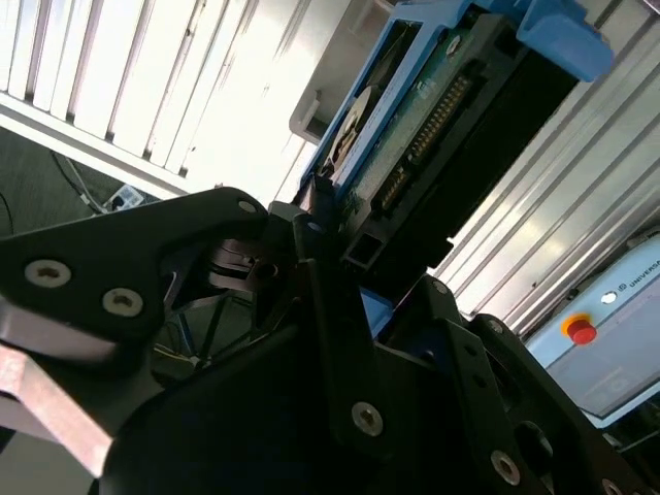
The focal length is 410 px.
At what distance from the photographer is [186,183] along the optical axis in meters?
0.446

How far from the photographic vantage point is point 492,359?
0.111 m

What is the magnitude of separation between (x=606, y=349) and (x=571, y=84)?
22.03 inches

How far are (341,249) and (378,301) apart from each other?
19mm

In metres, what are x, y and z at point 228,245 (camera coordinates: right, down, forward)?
(-0.026, 0.000, 0.105)

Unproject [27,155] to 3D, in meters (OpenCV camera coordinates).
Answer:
(-0.953, -0.287, 1.282)

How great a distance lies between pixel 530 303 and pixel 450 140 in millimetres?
500

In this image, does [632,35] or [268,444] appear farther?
[632,35]

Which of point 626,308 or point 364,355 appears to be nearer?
point 364,355

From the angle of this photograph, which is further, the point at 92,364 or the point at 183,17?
the point at 183,17

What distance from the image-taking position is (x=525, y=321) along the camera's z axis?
546 millimetres

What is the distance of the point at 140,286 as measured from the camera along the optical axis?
0.236ft

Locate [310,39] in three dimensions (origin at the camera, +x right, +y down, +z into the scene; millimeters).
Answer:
(-16, -190, 375)

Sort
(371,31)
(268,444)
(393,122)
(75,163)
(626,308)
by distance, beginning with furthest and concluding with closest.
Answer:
1. (75,163)
2. (626,308)
3. (371,31)
4. (393,122)
5. (268,444)

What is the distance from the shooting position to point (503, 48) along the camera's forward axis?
91 mm

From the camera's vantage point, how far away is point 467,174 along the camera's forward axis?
10.2cm

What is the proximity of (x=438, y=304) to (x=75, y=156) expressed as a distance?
444 mm

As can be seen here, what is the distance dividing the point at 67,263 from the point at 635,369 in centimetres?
68.2

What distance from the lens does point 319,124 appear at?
0.383 meters

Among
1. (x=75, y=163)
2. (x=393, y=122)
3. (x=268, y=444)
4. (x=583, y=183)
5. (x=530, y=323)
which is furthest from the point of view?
(x=75, y=163)

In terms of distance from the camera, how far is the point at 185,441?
0.184 feet

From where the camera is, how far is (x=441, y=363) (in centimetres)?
9.3

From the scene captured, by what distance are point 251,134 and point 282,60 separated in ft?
0.260
